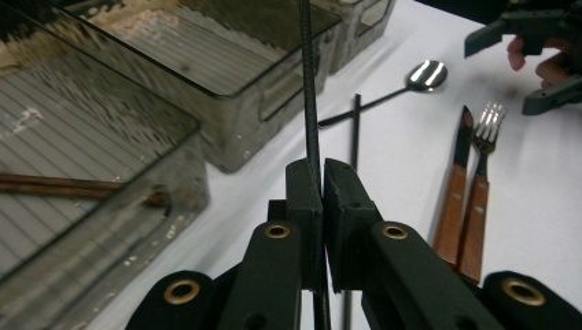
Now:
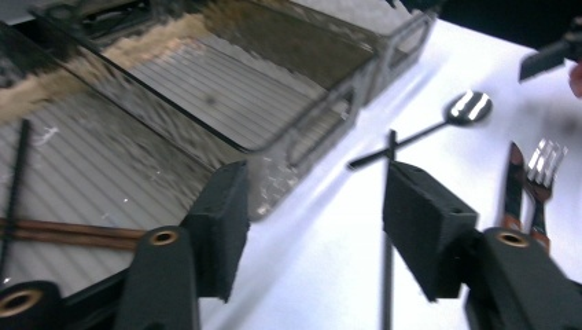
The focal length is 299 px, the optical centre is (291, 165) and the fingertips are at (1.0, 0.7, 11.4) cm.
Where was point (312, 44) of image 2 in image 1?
[281, 13]
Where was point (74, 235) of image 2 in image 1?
[56, 187]
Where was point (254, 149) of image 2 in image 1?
[226, 94]
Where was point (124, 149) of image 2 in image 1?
[101, 109]
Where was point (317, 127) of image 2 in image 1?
[286, 90]
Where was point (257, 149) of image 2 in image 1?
[229, 94]
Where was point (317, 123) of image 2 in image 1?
[286, 86]
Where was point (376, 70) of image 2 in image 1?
[341, 38]
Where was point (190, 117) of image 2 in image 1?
[166, 70]
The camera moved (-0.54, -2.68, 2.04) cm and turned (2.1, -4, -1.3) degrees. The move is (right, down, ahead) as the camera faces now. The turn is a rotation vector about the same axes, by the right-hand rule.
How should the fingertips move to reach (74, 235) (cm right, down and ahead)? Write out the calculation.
Same point in image 1: (56, 187)
Lens distortion: small
Corrected for the turn = (56, 187) rotated by (-2.1, 4, 1.3) degrees = (87, 192)
Shift in y = 192 − 235 = -43 px
Pixels from centre = 192 − 165 = 27 px
Depth = (focal length × move down − pixels from centre × move ahead) / shift = (299 × (-2.68) − 27 × 2.04) / (-43) = (-801.32 − 55.08) / (-43) = -856.4 / (-43) = 19.9 cm
Right of the camera ≈ -14.6 cm
Down from the camera ≈ 4.7 cm
Offset = (right, down, depth) − fingertips = (-14.6, 4.7, 19.9) − (1.0, 0.7, 11.4) = (-15.6, 4.0, 8.5) cm
If I closed now, would that point be between the fingertips? no
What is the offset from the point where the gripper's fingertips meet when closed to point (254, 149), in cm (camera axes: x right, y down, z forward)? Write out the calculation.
Same point in image 1: (226, 94)
Lens distortion: small
Corrected for the turn = (226, 94) rotated by (-2.1, 4, 1.3) degrees = (249, 105)
Shift in y = 105 − 149 = -44 px
Pixels from centre = 105 − 165 = -60 px
Depth = (focal length × move down − pixels from centre × move ahead) / shift = (299 × (-2.68) − (-60) × 2.04) / (-44) = (-801.32 − (-122.4)) / (-44) = -678.92 / (-44) = 15.4 cm
Right of the camera = (x − centre x) × depth / focal length = (254 − 291) × 15.4 / 299 = -1.9 cm
Down from the camera = (y − centre y) × depth / focal length = (149 − 165) × 15.4 / 299 = -0.8 cm
Offset = (right, down, depth) − fingertips = (-1.9, -0.8, 15.4) − (1.0, 0.7, 11.4) = (-2.9, -1.5, 4.0) cm
If I closed now, would that point be between the fingertips? no
